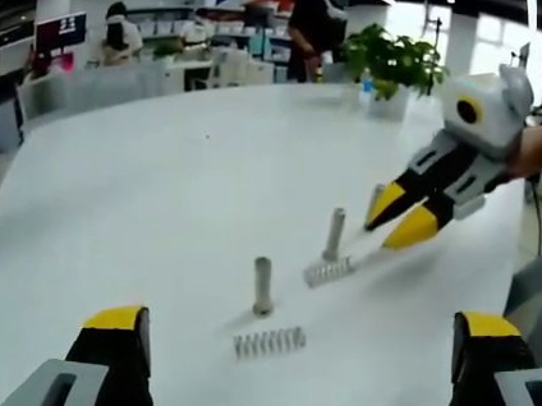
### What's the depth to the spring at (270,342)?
19.0 centimetres

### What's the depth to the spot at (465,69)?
350.7 centimetres

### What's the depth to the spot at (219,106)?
84.6 centimetres

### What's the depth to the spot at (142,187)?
38.3 centimetres

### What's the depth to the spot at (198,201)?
35.8 centimetres

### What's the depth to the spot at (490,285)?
21.8 centimetres

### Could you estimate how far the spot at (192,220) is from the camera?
32.1 centimetres

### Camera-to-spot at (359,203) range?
36.5 centimetres

